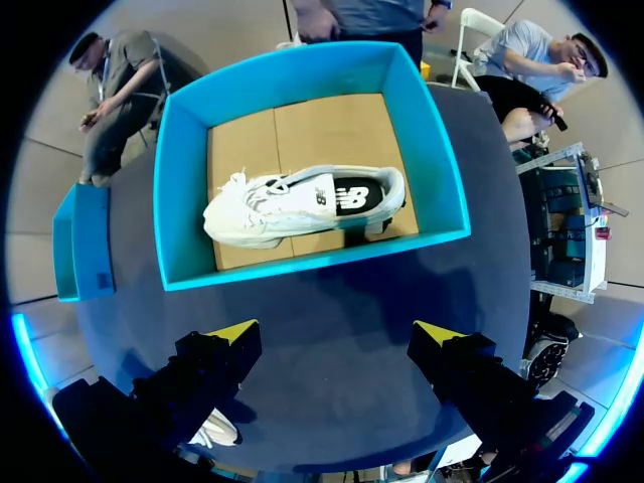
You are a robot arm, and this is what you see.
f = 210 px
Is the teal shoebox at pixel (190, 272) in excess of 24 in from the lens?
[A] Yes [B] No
[B]
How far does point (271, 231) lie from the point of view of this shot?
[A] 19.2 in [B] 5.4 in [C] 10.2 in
[C]
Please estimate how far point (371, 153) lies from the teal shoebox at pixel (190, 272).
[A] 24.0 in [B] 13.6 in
[B]
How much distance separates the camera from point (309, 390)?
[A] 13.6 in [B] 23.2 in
[A]
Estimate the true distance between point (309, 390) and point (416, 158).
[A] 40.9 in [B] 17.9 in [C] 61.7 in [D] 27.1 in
[B]
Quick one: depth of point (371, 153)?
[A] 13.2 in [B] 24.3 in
[A]
